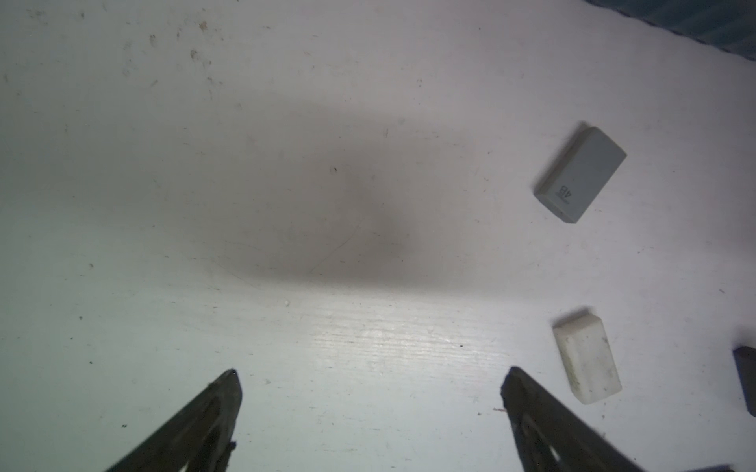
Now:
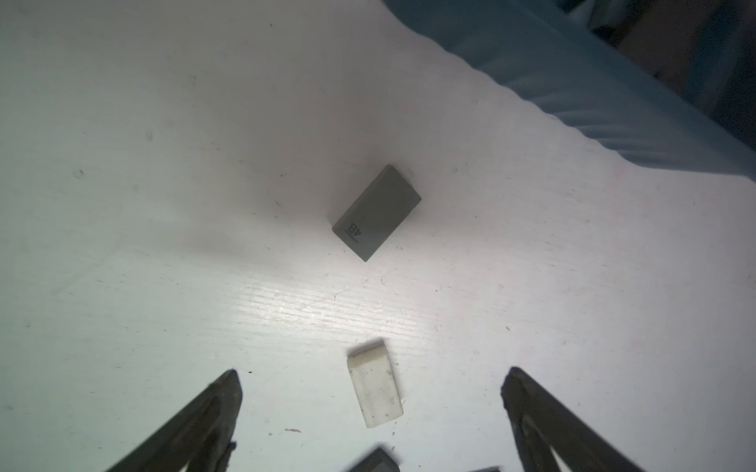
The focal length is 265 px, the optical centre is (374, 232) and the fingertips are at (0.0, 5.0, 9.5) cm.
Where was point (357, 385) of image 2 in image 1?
[572, 355]
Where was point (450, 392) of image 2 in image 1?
[663, 368]
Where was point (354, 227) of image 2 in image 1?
[565, 189]
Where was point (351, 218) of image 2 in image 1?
[557, 183]
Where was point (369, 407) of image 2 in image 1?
[586, 380]
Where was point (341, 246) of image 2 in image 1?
[543, 213]
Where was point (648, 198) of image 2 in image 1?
out of view
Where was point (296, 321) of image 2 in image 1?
[503, 292]
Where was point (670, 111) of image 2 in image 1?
out of view
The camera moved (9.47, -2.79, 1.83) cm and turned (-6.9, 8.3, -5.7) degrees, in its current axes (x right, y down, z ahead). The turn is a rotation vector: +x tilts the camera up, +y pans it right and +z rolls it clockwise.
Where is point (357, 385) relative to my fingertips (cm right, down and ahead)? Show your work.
Match in image 1: (572, 355)
Lens distortion: small
Corrected for the turn = (572, 355) rotated by (6.9, -8.3, 5.7) degrees = (501, 324)
Shift in x = 501 - 357 = 144 px
Pixels from centre = 501 - 374 = 127 px
Depth = (focal length * move right - pixels from centre * move ahead) / shift = (265 * 9.47 - 127 * 1.83) / 144 = (2509.55 - 232.41) / 144 = 2277.14 / 144 = 15.8 cm
Right of the camera: about -1.0 cm
Down from the camera: about 8.5 cm
Offset = (right, down, depth) - fingertips = (-1.0, 8.5, 15.8) - (0.0, 5.0, 9.5) = (-1.0, 3.5, 6.3) cm
Is that point where the fingertips would close? no
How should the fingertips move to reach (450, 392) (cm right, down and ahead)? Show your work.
Match in image 1: (663, 368)
Lens distortion: small
Corrected for the turn = (663, 368) rotated by (6.9, -8.3, 5.7) degrees = (568, 337)
Shift in x = 568 - 450 = 118 px
Pixels from centre = 568 - 374 = 194 px
Depth = (focal length * move right - pixels from centre * move ahead) / shift = (265 * 9.47 - 194 * 1.83) / 118 = (2509.55 - 355.02) / 118 = 2154.53 / 118 = 18.3 cm
Right of the camera: about 5.3 cm
Down from the camera: about 10.4 cm
Offset = (right, down, depth) - fingertips = (5.3, 10.4, 18.3) - (0.0, 5.0, 9.5) = (5.3, 5.4, 8.8) cm
Is that point where the fingertips would close? no
